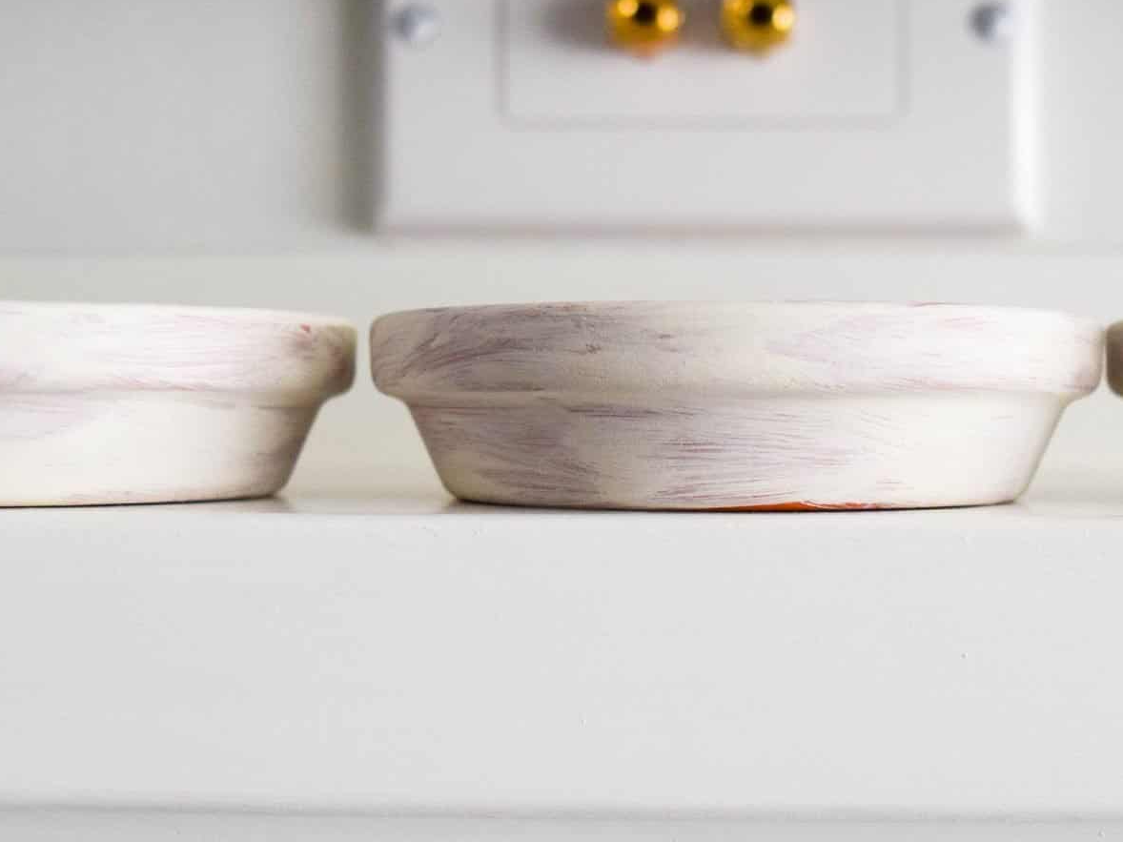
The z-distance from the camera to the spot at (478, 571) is 0.212 m.
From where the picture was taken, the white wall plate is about 0.337 m away.
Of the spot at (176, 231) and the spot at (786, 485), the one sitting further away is the spot at (176, 231).
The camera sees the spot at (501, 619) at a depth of 0.212 m.
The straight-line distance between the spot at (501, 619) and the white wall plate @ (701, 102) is 0.154 m.
